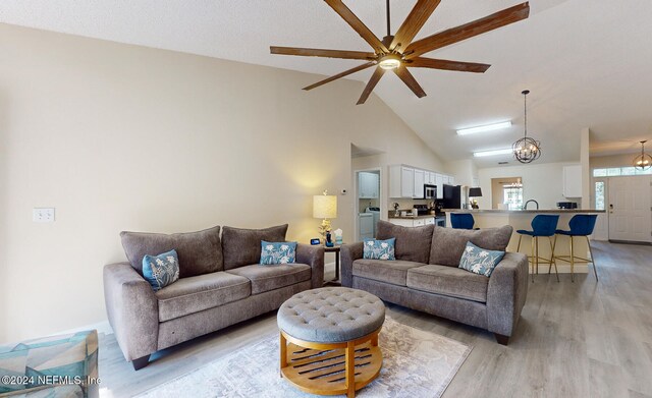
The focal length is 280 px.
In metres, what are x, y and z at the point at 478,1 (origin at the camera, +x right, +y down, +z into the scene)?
(1.64, -2.13, 3.00)

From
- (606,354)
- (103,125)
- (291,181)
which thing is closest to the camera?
(606,354)

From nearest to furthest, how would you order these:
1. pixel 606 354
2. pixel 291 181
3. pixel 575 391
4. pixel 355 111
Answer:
1. pixel 575 391
2. pixel 606 354
3. pixel 291 181
4. pixel 355 111

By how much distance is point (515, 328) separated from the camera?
2.67 m

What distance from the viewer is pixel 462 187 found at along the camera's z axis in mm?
8508

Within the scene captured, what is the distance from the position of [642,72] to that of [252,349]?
6434 millimetres

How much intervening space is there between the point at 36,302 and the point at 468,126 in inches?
298

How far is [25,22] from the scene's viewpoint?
238 cm

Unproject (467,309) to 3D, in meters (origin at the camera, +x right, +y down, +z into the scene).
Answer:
(1.30, 1.03, 2.58)

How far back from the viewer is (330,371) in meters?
1.93

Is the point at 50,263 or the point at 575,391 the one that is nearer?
the point at 575,391

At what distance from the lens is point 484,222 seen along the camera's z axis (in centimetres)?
510

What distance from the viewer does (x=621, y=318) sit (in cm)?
288

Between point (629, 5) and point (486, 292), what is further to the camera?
point (629, 5)

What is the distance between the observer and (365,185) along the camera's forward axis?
23.2 ft

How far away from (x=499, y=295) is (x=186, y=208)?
3.33 meters

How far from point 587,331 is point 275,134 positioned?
4152 millimetres

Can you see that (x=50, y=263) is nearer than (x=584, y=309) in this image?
Yes

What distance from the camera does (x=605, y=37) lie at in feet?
12.0

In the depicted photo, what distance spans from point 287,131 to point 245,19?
1689 millimetres

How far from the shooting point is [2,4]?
2178 millimetres

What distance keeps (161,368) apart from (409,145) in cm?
646

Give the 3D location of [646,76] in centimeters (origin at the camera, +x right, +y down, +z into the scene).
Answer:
(484, -185, 421)
